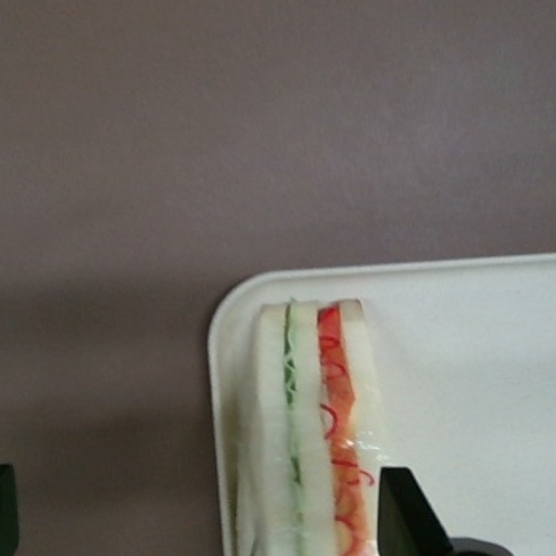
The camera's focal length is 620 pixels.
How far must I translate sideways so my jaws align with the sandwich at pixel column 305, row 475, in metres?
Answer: 0.03 metres to the right, approximately.
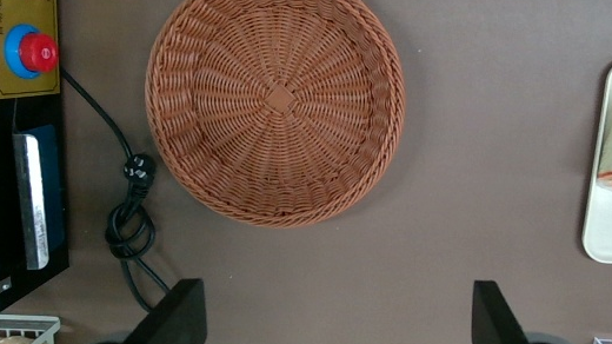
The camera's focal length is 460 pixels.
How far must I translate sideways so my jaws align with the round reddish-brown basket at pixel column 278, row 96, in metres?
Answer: 0.10 metres to the left, approximately.
